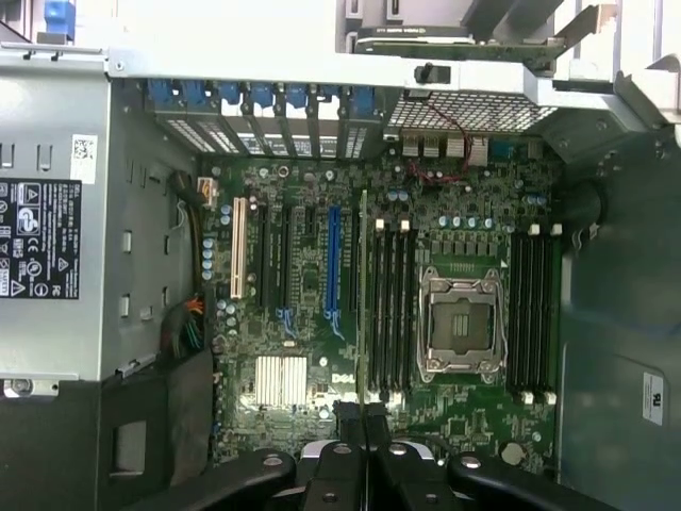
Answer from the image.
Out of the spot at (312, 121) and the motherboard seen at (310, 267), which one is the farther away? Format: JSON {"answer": "motherboard seen at (310, 267)"}
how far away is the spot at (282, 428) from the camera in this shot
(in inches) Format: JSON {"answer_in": 14.6}
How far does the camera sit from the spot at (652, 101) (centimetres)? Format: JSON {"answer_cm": 23.1}
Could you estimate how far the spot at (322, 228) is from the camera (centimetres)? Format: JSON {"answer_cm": 37.2}
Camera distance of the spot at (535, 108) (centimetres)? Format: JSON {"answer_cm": 28.4}
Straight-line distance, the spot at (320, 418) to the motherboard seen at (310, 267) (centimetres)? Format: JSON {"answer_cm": 13.4}
